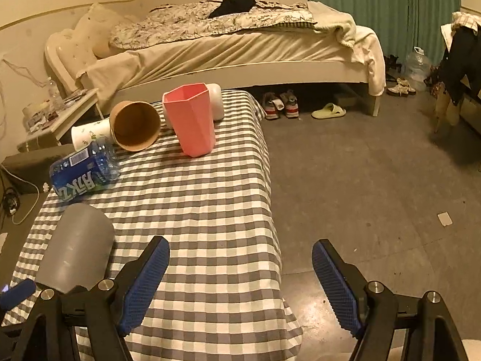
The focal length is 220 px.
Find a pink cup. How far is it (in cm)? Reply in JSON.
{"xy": [188, 105], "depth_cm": 26.7}
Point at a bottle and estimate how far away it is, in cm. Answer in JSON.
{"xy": [85, 171], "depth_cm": 26.6}
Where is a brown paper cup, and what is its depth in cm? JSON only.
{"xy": [135, 122], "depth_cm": 40.0}
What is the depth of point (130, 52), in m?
1.100
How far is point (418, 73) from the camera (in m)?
1.559
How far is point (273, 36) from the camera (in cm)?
103.3
